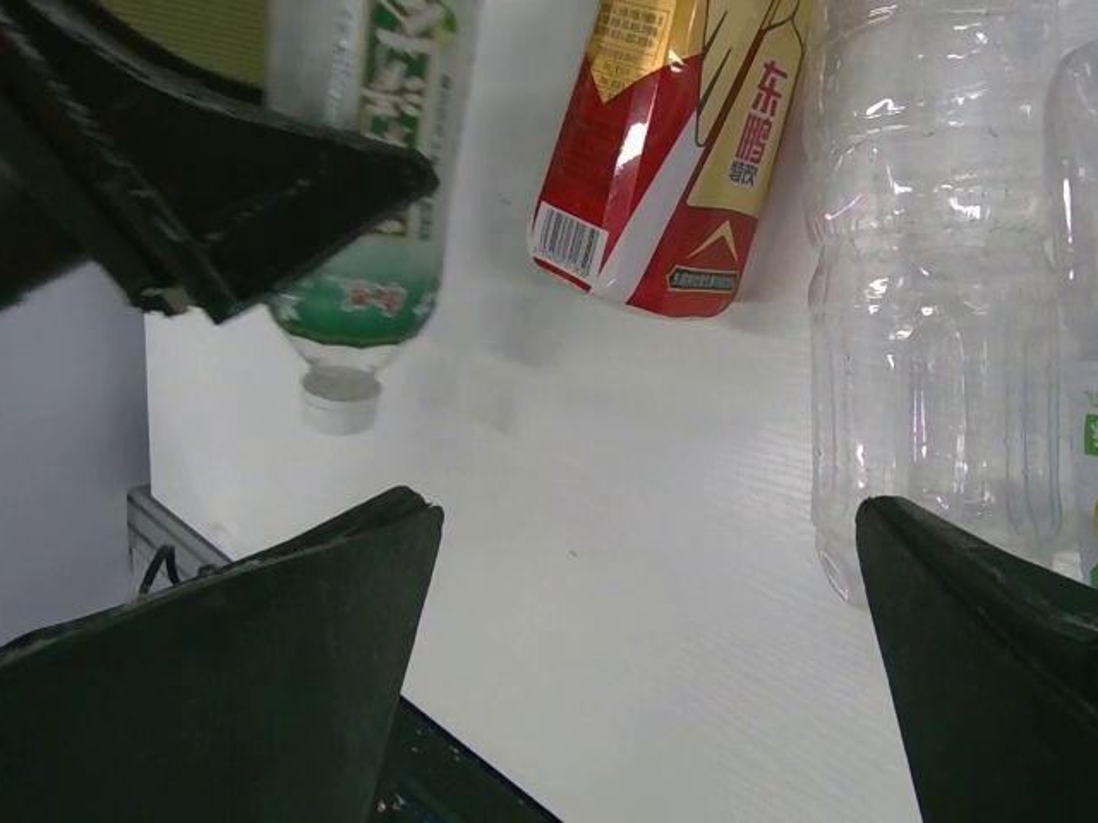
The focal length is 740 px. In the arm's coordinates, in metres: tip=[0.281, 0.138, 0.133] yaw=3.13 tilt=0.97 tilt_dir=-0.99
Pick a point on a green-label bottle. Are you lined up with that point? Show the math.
Green-label bottle: pixel (366, 55)
Going straight down, the gripper lands at: (865, 434)
Gap right in the image ≈ -0.124 m
Gap up in the image ≈ 0.117 m
Image right, in the arm's axes = (cos(yaw), sin(yaw)) = (cos(3.13), sin(3.13)) = (-1.000, 0.012)
Image up, in the arm's axes = (-sin(yaw), cos(yaw)) = (-0.012, -1.000)
Move = gap right × image right + gap up × image up = -0.124 × (-1.000, 0.012) + 0.117 × (-0.012, -1.000) = (0.123, -0.118) m
Goal = tip + move = (0.281, 0.138) + (0.123, -0.118) = (0.404, 0.020) m
Length of the move = √(0.123² + (-0.118)²) = 0.170 m
Lined up (within 0.02 m)? 0.170 ≥ 0.02, so no
